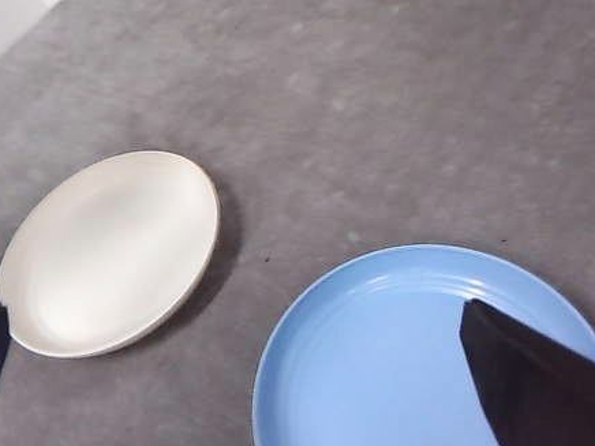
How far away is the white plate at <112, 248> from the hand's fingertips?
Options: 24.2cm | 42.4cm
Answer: 42.4cm
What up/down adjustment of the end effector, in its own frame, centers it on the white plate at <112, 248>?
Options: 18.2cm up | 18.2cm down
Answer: 18.2cm down
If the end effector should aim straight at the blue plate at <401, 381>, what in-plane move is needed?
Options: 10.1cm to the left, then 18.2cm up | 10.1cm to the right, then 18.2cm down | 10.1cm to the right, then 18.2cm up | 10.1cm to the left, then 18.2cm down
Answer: 10.1cm to the right, then 18.2cm down
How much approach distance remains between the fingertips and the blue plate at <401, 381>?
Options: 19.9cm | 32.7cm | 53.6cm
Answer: 19.9cm
